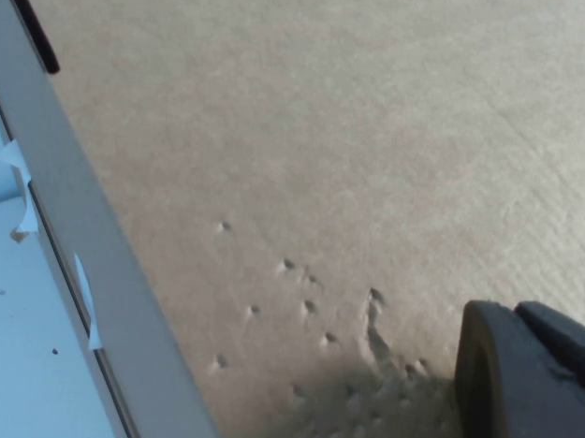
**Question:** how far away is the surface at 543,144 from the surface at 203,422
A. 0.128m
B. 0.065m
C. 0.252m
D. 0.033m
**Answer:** A

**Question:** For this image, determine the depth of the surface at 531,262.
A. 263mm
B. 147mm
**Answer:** B

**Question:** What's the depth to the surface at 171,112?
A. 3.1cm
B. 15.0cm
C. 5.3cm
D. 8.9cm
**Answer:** B

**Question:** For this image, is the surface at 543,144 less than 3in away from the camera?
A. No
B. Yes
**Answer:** A

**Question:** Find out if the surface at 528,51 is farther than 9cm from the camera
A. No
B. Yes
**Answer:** B

